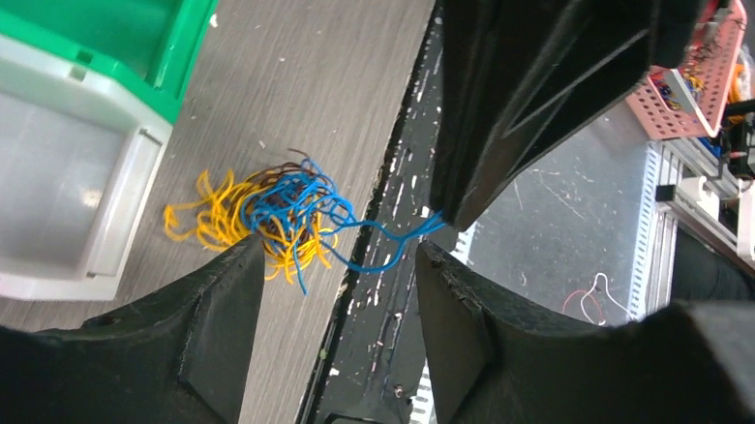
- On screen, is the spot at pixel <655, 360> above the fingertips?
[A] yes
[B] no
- B
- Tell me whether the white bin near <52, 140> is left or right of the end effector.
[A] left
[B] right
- A
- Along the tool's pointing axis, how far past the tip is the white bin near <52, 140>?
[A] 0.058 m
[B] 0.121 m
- B
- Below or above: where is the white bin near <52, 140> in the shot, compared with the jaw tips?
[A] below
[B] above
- B
